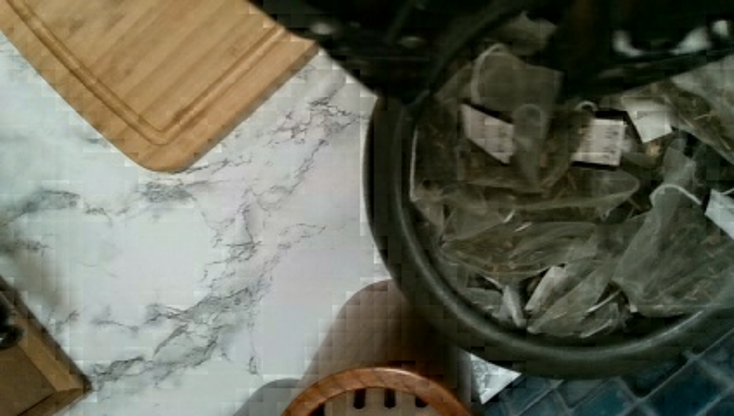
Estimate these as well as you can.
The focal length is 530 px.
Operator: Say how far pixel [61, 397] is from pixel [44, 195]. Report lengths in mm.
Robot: Around 135 mm.
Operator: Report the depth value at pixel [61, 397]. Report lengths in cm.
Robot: About 34.9 cm.
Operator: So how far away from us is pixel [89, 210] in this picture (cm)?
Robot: 36.4 cm, roughly.
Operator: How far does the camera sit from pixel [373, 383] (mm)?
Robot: It's roughly 203 mm from the lens.
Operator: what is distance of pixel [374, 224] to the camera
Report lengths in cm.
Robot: Around 21.3 cm.
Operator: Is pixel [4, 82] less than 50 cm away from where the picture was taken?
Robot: Yes.
